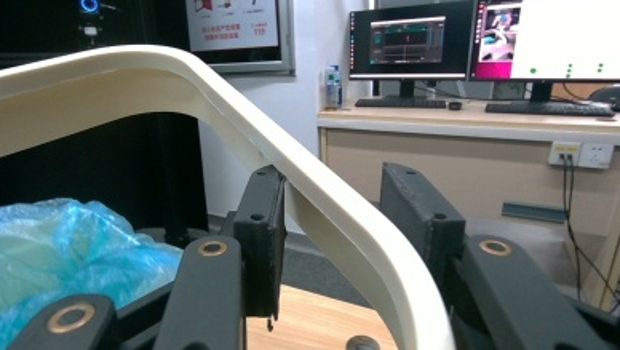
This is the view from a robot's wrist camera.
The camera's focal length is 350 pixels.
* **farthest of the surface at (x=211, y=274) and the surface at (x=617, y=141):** The surface at (x=617, y=141).
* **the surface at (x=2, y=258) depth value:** 22.7 cm.
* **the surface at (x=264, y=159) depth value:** 13.4 cm.
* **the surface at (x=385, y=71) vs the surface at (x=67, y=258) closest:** The surface at (x=67, y=258).
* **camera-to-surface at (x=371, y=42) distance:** 179.7 cm.
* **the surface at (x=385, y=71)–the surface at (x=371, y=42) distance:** 16.7 cm.
